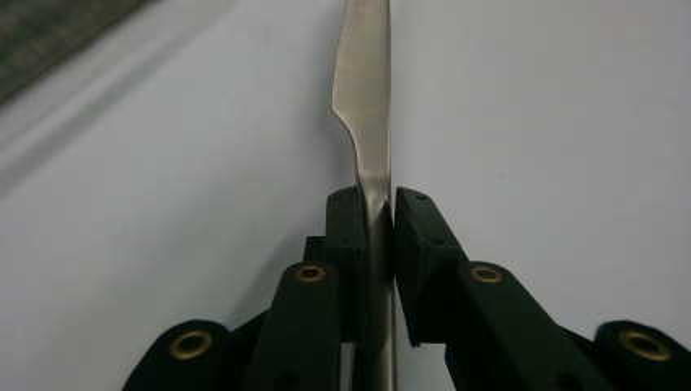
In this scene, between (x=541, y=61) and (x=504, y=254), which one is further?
(x=541, y=61)

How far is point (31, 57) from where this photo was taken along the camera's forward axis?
0.450 feet

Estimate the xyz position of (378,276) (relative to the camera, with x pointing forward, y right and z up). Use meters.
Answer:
(0.090, 0.009, -0.021)

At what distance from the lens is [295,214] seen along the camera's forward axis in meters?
0.125

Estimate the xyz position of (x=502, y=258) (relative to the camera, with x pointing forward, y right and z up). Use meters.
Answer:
(0.121, 0.055, -0.022)

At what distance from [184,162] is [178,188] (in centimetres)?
1.1

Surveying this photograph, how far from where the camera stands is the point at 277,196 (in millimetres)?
128

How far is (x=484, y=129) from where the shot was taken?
0.146 metres

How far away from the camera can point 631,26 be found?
0.588 feet

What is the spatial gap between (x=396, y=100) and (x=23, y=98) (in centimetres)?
15.2

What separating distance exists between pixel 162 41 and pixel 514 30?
0.168 m

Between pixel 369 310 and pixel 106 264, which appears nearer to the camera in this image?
pixel 369 310

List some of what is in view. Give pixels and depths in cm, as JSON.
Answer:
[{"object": "knife", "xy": [364, 98], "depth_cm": 11.2}]

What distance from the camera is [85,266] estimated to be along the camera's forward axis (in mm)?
114

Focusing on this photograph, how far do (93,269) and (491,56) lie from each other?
18.2cm

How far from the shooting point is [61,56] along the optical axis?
146 millimetres

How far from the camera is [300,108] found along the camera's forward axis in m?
0.146

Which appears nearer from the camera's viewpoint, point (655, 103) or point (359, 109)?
point (359, 109)
